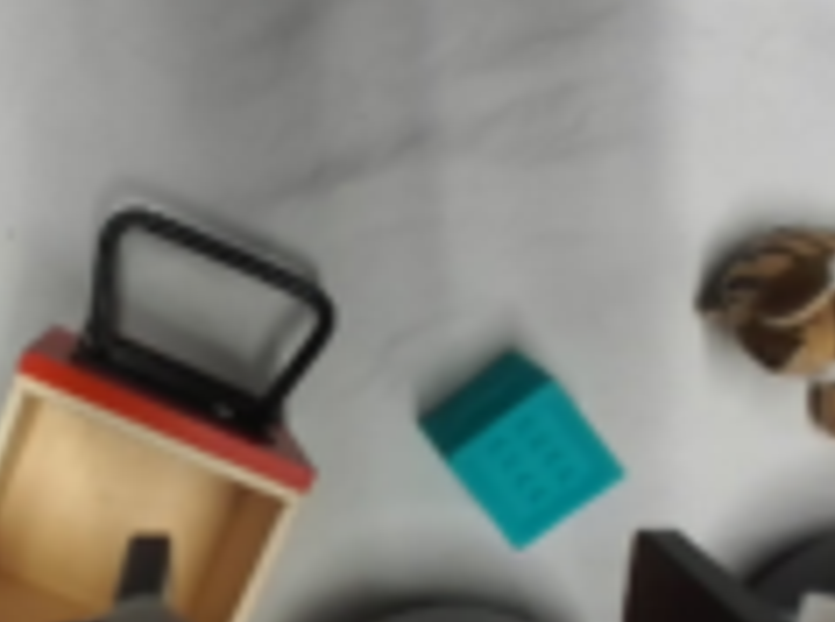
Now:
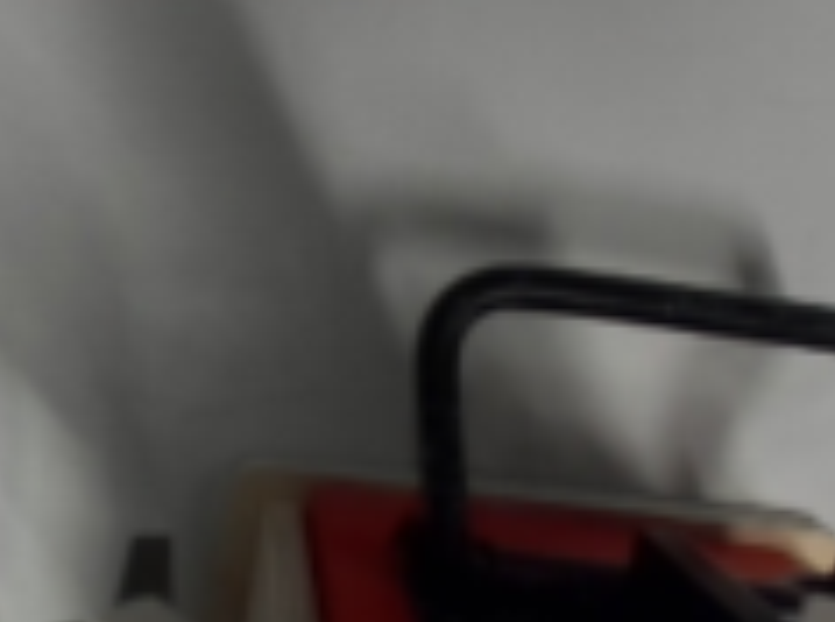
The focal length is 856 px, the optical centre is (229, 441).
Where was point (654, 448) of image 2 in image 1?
hidden
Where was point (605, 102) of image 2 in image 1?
hidden
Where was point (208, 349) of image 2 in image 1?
out of view
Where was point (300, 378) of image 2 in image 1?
out of view
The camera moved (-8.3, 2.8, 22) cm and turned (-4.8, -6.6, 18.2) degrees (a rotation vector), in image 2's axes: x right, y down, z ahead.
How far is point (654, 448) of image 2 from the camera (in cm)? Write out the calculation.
Match in image 1: hidden, so can't triangulate
Depth ~ 21.0 cm
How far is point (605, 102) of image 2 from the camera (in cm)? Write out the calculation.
Match in image 1: hidden, so can't triangulate
Depth ~ 18.0 cm
